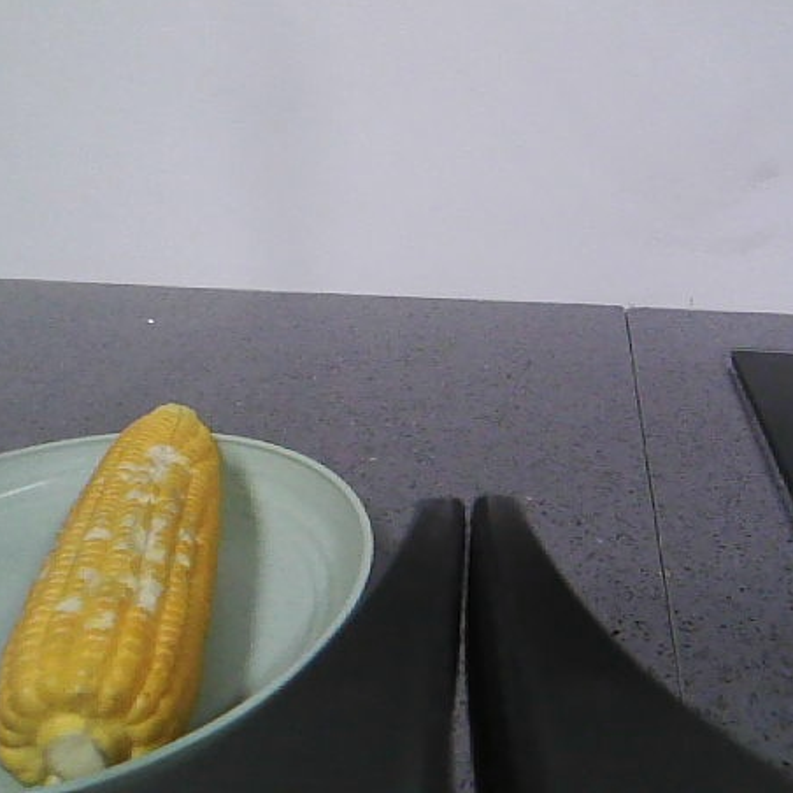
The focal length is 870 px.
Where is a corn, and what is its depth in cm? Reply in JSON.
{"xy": [97, 683], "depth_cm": 21.3}
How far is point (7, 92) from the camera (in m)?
0.65
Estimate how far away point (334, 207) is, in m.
0.64
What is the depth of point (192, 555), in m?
0.27
